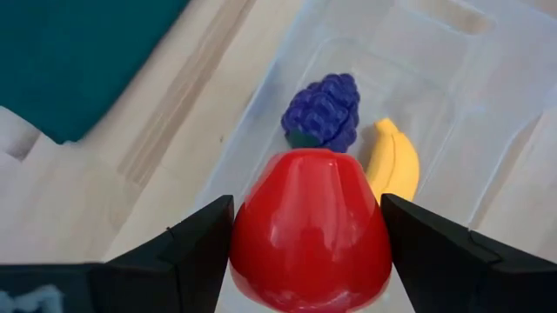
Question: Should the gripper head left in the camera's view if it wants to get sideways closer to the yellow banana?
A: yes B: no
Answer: B

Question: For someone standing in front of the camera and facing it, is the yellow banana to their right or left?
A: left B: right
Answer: A

